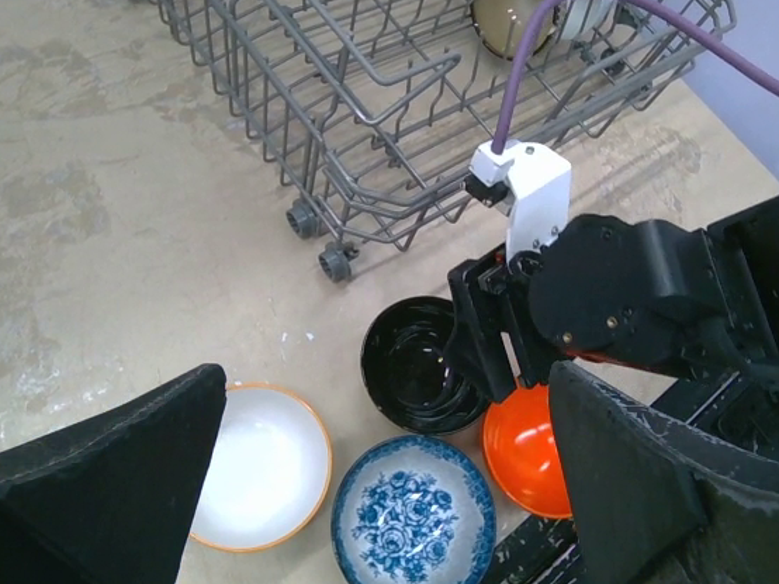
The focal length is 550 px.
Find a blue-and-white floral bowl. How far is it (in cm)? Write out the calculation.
Location: (414, 522)
Edges: (332, 525), (495, 525)
Size in pixels = 495 - 332 = 163 px
Physical size ~ 11.7 cm
Distance from the camera = focal length * physical size / size in pixels = 550 * 11.7 / 163 = 39.5 cm
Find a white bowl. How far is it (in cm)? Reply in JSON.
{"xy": [266, 481], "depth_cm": 40.7}
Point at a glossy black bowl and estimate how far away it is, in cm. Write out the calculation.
Location: (414, 389)
Edges: (393, 305), (441, 434)
Size in pixels = sqrt((441 - 393)**2 + (434 - 305)**2) = 138 px
Physical size ~ 10.8 cm
Distance from the camera = focal length * physical size / size in pixels = 550 * 10.8 / 138 = 43.0 cm
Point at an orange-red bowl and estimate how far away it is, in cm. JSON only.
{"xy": [519, 445], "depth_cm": 45.3}
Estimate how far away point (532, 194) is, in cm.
31.5
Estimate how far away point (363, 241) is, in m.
0.514
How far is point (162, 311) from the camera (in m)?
0.456
